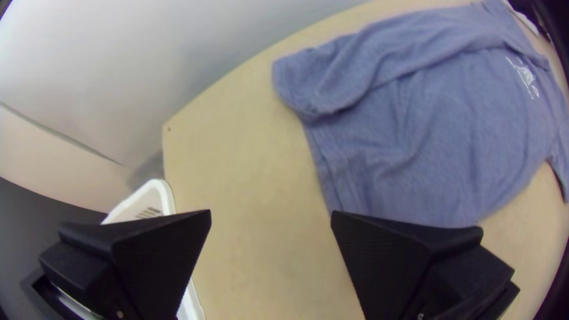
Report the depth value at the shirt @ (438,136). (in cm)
17

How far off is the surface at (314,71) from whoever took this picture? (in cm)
25

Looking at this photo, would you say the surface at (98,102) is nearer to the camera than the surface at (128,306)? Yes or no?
no

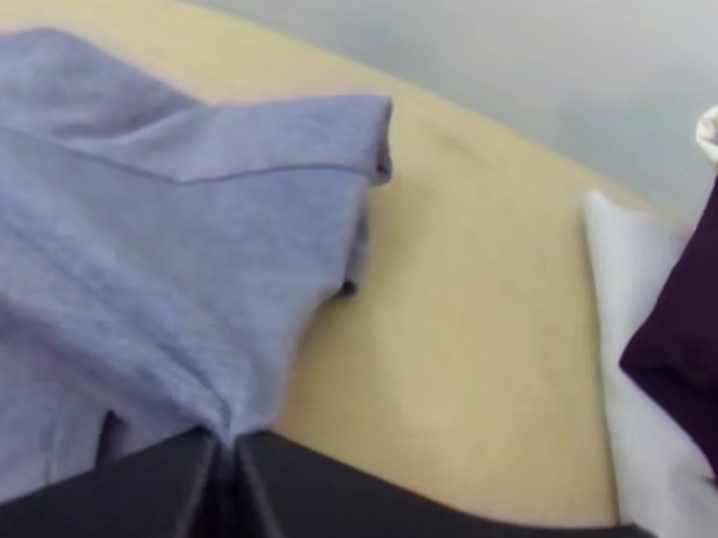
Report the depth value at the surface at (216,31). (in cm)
31

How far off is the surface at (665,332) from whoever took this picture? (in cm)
22

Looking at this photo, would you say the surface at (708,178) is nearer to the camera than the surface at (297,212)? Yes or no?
no

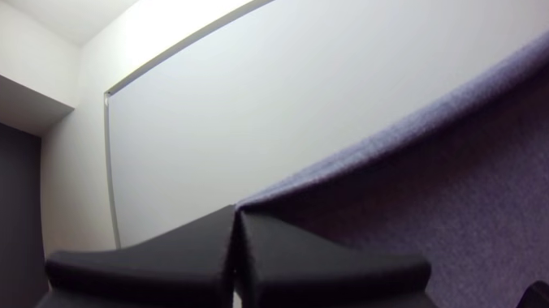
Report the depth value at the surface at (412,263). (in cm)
4

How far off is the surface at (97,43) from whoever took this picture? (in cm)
101

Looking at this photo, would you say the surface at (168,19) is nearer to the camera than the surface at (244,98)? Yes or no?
no

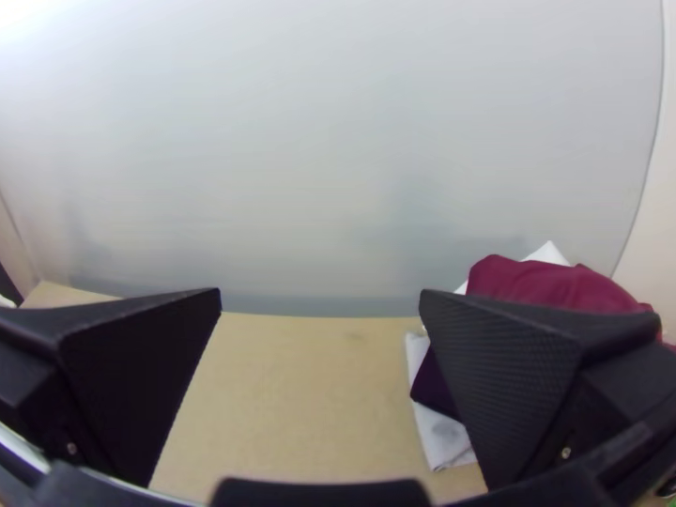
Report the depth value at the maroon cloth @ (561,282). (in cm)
24

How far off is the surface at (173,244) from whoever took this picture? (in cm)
64

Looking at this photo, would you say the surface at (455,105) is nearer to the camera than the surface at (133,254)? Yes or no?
yes

